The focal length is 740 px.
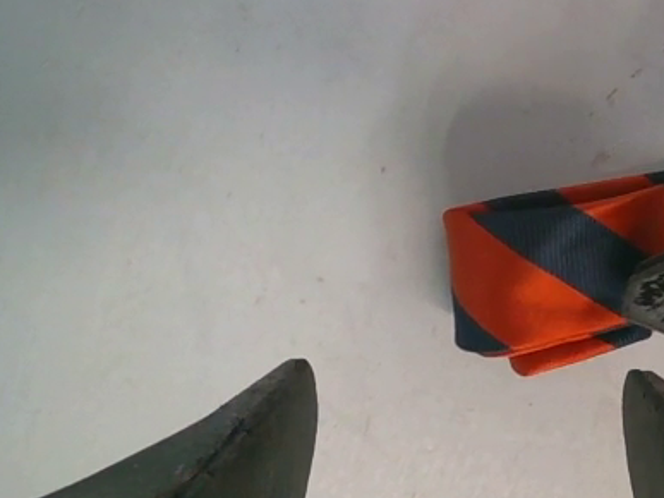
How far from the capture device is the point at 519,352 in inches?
7.87

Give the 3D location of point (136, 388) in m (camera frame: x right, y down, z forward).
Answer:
(-0.053, 0.040, 0.218)

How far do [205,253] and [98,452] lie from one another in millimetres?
63

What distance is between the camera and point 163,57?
0.209 meters

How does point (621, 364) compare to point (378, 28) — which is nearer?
point (378, 28)

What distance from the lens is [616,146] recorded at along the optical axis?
235mm

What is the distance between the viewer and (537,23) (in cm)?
22.5

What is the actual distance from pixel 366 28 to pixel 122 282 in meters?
0.098

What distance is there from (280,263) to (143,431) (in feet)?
0.201

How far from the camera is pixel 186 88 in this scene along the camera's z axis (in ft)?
0.692

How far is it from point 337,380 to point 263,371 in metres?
0.022

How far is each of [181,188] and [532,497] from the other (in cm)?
15.4

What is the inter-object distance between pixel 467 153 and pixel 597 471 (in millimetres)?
124

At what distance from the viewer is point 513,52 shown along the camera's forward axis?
225 millimetres

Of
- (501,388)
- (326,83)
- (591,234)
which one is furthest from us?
(501,388)

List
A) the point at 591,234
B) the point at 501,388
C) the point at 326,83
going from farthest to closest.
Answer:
the point at 501,388 → the point at 326,83 → the point at 591,234

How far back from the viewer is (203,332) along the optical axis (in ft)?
0.720

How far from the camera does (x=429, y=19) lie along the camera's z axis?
220mm

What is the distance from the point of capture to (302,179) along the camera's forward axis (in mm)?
219

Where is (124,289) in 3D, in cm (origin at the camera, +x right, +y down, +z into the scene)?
(-5.5, 1.1, 21.4)

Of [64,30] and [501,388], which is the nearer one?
[64,30]

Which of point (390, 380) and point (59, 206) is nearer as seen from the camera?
point (59, 206)

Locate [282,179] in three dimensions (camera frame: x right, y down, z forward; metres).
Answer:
(-0.013, -0.019, 0.218)
